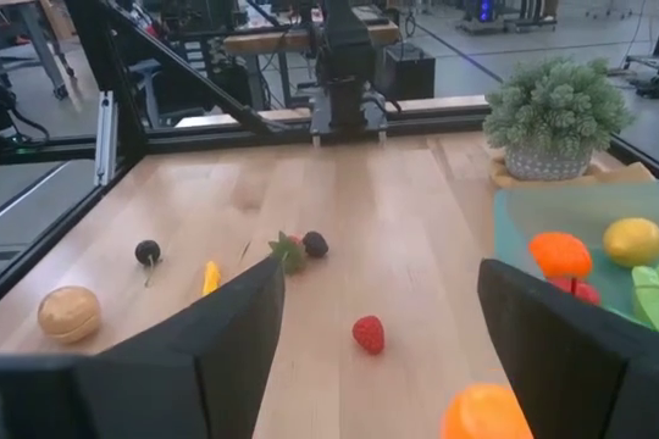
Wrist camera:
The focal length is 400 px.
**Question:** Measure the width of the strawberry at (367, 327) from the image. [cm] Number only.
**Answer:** 2.3

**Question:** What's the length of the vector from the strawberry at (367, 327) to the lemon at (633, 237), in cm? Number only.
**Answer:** 24.2

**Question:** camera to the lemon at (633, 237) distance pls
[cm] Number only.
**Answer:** 33.4

